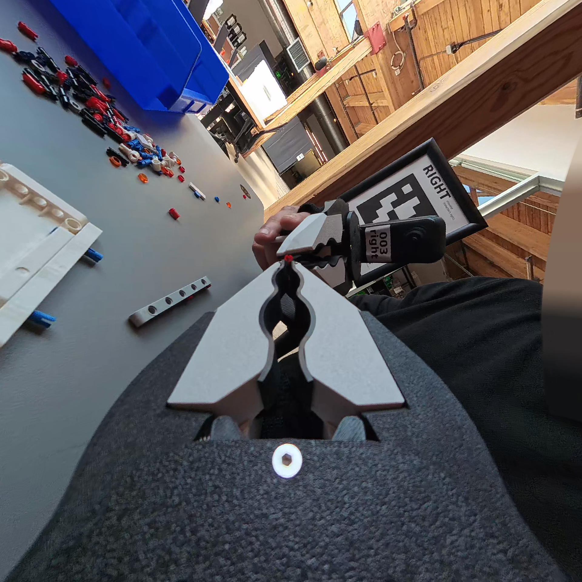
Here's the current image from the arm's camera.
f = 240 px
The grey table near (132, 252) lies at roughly 169 millimetres from the camera.
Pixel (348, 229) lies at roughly 237 millimetres from the camera.
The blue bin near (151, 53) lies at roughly 267 millimetres from the camera.
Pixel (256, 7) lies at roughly 4755 millimetres from the camera.
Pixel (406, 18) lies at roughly 3403 millimetres from the camera.
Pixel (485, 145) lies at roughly 2603 millimetres from the camera.
